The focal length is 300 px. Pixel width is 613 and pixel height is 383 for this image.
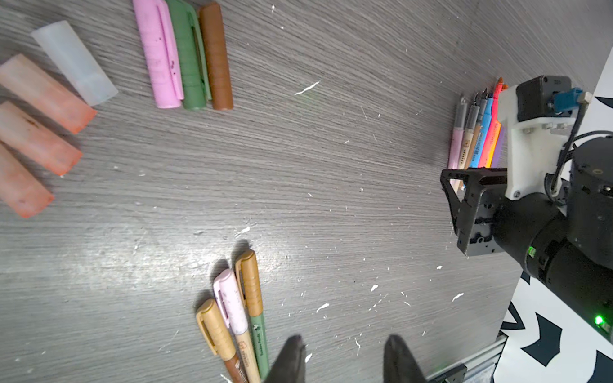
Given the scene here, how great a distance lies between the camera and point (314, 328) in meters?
0.331

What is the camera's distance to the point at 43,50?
16.3 cm

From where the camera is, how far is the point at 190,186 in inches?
8.63

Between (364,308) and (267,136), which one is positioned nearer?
(267,136)

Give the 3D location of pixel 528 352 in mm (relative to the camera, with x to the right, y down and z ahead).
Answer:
(538, 365, 679)

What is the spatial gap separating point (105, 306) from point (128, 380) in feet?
0.214

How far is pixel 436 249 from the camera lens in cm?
41.7

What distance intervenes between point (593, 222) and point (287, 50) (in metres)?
0.218

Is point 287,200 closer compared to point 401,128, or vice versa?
point 287,200

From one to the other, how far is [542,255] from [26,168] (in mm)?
326

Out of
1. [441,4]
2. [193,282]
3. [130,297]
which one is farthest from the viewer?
[441,4]

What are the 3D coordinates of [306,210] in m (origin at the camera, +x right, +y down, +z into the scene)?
(0.002, 0.016, 0.276)

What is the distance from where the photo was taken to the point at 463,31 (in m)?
0.310

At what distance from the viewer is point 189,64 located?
7.24 inches

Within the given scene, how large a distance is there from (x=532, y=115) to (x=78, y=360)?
1.192 feet

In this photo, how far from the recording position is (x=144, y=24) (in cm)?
17.0

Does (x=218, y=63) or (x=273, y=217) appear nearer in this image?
(x=218, y=63)

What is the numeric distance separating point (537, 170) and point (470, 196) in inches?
2.22

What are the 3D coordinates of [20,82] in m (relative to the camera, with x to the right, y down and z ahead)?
(-0.131, -0.048, 0.154)

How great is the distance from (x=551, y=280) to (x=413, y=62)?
21.3 cm

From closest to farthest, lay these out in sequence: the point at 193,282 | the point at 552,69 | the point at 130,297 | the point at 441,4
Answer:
the point at 130,297
the point at 193,282
the point at 441,4
the point at 552,69

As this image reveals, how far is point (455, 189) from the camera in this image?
321 mm

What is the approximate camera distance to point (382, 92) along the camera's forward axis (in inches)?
10.96
